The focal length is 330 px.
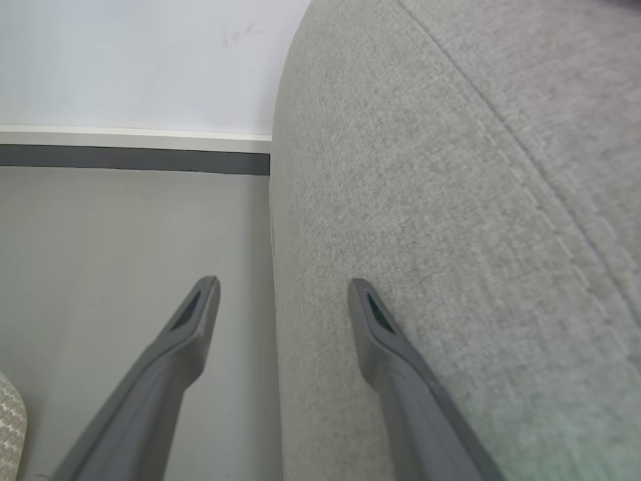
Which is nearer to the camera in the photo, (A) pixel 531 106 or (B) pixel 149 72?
(A) pixel 531 106

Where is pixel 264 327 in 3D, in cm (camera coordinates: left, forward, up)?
(6.9, 38.2, -10.5)

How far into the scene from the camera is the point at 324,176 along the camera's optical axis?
0.472 ft

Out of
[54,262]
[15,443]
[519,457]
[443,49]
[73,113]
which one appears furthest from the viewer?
[73,113]

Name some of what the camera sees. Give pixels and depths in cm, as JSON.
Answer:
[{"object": "dark baseboard", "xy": [61, 157], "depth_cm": 46.0}]

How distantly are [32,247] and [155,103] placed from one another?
0.830 ft

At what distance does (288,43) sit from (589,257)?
1.417ft

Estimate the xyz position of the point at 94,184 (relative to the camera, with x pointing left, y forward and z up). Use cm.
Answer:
(34.0, 45.8, 8.5)

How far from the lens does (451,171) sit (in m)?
0.094

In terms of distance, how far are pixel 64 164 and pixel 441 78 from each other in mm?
567

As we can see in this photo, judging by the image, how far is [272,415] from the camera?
320 millimetres

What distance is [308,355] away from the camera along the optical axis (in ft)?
0.432

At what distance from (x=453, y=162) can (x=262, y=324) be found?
1.089 feet

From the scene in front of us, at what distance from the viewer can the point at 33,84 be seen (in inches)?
15.50

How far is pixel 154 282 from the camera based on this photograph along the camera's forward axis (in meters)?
0.383

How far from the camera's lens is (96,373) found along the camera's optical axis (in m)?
0.303

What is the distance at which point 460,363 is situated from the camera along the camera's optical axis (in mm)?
73

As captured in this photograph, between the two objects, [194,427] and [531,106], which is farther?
[194,427]
